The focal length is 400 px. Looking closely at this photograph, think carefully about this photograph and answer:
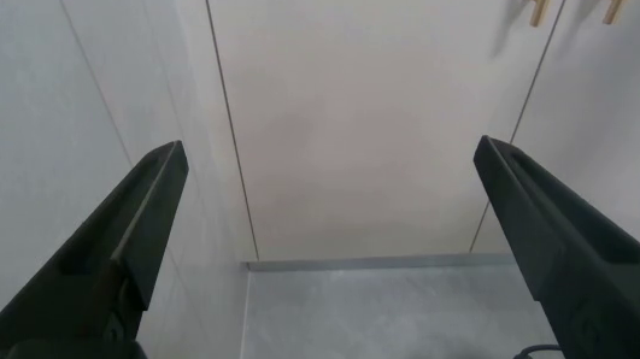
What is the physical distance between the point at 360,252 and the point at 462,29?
1.417 feet

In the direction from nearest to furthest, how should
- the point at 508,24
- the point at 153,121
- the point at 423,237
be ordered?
the point at 153,121
the point at 508,24
the point at 423,237

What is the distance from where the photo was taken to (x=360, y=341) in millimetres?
724

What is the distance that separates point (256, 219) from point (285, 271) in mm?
205

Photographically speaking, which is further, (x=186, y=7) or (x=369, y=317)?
(x=369, y=317)

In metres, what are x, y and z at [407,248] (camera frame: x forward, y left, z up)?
(0.739, -0.163, -0.129)

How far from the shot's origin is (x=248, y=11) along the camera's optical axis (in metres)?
0.417

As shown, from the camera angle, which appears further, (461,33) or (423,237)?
(423,237)

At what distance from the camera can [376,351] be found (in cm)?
71.3

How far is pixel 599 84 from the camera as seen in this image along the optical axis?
520 millimetres

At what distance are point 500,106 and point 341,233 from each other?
326 millimetres

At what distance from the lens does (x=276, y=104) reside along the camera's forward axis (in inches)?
19.76

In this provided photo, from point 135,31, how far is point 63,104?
11.6 centimetres

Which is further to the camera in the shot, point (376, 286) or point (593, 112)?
point (376, 286)

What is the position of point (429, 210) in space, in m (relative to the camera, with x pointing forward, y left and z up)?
(0.667, -0.184, -0.051)

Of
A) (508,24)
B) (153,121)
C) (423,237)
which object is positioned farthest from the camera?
(423,237)

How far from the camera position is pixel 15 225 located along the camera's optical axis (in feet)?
0.645

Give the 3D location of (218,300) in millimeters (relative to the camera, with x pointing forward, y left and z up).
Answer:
(554, 144, -172)

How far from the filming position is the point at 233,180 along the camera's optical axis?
0.587 metres

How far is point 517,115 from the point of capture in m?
0.541

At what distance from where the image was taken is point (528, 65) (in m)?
0.489

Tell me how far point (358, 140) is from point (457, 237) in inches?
12.08

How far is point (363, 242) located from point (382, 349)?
0.195 m
